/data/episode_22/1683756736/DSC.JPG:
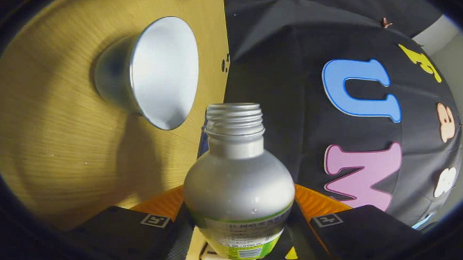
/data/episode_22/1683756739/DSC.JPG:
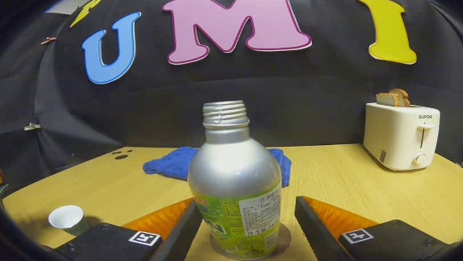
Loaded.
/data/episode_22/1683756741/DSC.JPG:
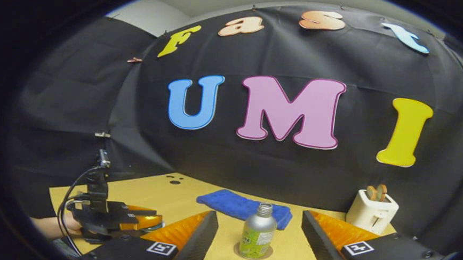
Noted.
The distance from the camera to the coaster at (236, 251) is thirty-three centimetres.
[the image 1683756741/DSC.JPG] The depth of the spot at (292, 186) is fifty-nine centimetres.
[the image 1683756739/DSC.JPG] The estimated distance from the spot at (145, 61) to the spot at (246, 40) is thirty-three centimetres.
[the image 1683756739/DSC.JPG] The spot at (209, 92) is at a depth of fifty-three centimetres.
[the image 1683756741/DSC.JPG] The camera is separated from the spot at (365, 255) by four centimetres.
